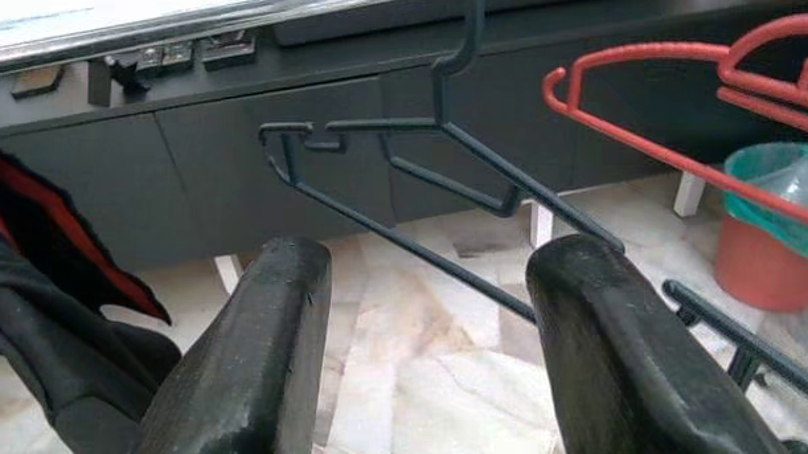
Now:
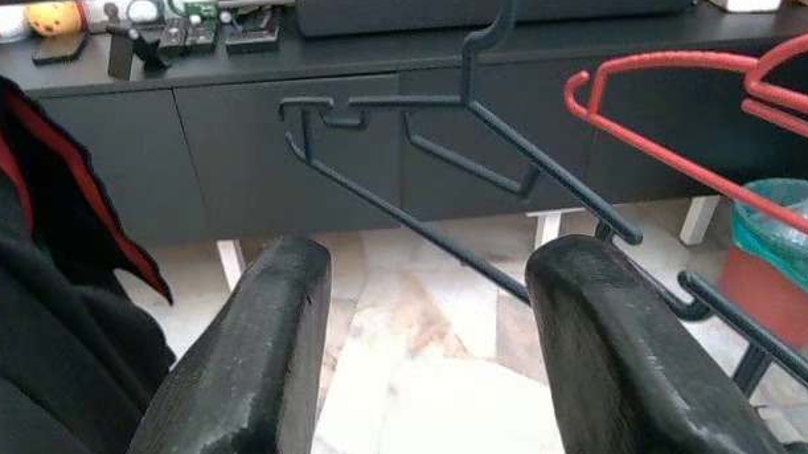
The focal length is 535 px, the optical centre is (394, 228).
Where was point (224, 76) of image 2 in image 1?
[204, 94]
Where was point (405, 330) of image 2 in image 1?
[409, 328]
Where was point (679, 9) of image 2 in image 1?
out of view
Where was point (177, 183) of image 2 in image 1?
[168, 204]
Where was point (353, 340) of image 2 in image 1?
[358, 343]
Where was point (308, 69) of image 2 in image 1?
[288, 79]
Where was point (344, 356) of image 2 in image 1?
[350, 359]
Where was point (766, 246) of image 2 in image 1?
[759, 214]
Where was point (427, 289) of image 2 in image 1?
[428, 285]
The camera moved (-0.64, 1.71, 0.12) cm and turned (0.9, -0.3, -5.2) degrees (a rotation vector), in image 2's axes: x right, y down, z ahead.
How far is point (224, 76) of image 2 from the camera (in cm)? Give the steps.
Same point in image 1: (204, 94)
Lens distortion: small
Corrected for the turn = (204, 94) rotated by (-0.9, 0.3, 5.2) degrees = (220, 87)
Parallax in y = 87 - 76 = 11 px
Pixels from centre = 87 - 228 = -141 px
Depth = (focal length * move down - pixels from centre * move ahead) / parallax = (535 * 1.71 - (-141) * 0.12) / 11 = (914.85 - (-16.92)) / 11 = 931.77 / 11 = 84.7 cm
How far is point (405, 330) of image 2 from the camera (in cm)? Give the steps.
Same point in image 1: (409, 328)
Lens distortion: small
Corrected for the turn = (409, 328) rotated by (-0.9, 0.3, 5.2) degrees = (402, 338)
Parallax in y = 338 - 330 = 8 px, too small to triangulate
Depth by eye: about 112.8 cm
